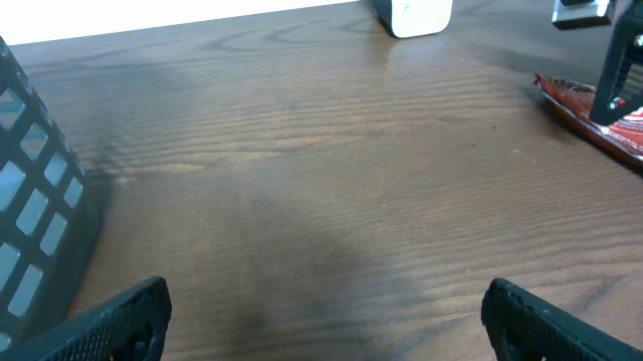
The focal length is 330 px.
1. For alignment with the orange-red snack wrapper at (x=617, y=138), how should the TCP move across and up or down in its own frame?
right by 26.2 cm, down by 2.0 cm
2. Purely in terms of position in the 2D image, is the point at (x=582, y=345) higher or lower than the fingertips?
lower
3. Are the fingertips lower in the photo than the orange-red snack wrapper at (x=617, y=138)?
yes
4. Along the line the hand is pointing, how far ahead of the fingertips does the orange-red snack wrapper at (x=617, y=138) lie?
20.5 cm
